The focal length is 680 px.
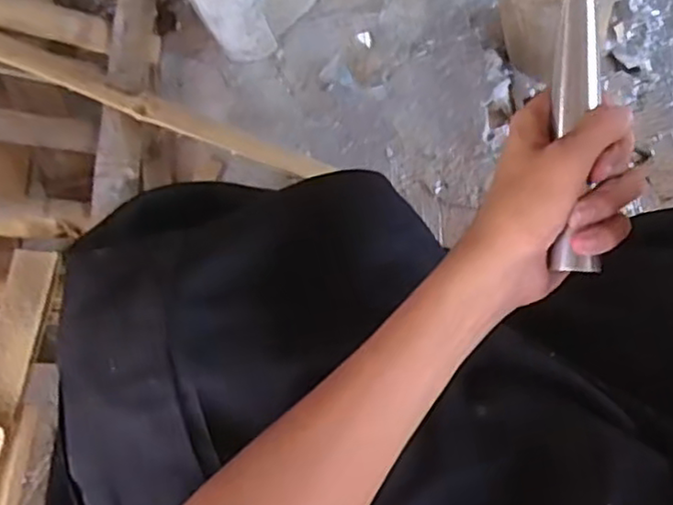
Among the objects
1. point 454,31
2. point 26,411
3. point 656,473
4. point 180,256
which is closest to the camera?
point 656,473

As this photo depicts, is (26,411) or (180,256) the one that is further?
(26,411)

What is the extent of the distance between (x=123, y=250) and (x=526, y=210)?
24.2 cm

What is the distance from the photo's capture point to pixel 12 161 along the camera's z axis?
0.655 meters

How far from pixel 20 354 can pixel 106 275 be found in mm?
201

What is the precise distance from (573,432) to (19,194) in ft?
1.669

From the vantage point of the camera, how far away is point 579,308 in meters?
0.464

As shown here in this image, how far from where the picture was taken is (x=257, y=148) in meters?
0.654

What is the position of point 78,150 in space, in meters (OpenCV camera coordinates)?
(-0.211, -0.088, 0.661)

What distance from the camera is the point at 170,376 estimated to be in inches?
15.55

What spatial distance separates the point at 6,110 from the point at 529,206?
18.97 inches

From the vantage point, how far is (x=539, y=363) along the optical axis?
0.414m

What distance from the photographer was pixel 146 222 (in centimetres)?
48.6

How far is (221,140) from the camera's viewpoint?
2.107 ft

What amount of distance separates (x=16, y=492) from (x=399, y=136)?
0.417 m

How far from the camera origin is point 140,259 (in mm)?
439

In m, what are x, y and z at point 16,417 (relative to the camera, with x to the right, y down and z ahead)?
(-0.228, 0.124, 0.581)

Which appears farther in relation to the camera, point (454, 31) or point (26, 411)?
point (454, 31)

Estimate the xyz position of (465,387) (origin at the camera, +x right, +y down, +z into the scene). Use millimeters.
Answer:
(84, 87, 427)

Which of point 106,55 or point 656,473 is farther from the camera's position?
point 106,55

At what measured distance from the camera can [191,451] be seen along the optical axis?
394mm

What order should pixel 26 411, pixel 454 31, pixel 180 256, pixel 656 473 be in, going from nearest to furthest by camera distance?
1. pixel 656 473
2. pixel 180 256
3. pixel 26 411
4. pixel 454 31

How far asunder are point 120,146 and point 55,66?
0.087 m
